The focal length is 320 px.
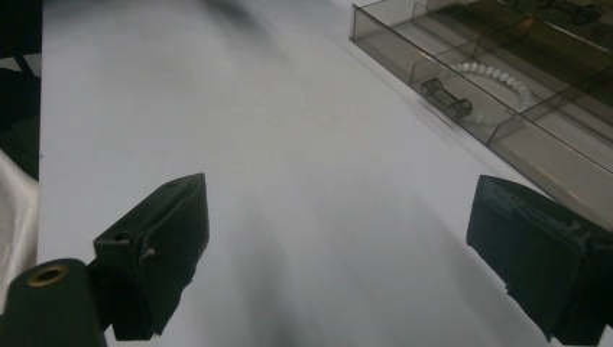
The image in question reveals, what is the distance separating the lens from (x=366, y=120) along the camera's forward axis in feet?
0.682

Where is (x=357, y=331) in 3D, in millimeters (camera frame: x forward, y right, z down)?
(128, 21, 65)

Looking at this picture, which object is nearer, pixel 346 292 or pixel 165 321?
pixel 165 321

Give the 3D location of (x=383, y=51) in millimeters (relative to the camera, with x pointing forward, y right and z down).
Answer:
(240, 59, -93)

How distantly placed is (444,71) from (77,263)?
0.205 m

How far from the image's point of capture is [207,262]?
0.147 meters

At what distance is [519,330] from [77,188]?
0.747 feet

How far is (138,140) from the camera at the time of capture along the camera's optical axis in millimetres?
198

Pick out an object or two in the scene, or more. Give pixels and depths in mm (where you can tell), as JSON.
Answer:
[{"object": "handle", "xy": [447, 97], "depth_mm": 198}, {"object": "drawer", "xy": [464, 65], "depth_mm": 246}, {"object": "bracelet", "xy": [498, 75]}]

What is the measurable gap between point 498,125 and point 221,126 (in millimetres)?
167

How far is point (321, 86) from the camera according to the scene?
0.763ft

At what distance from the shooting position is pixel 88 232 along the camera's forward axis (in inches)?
6.22

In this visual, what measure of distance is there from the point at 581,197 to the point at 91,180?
0.891ft

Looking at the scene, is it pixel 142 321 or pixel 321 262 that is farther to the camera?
pixel 321 262

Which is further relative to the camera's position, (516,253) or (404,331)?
(404,331)

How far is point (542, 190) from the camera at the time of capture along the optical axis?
17.1 centimetres

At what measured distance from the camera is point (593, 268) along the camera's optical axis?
51 mm

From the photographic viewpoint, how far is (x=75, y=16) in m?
0.308
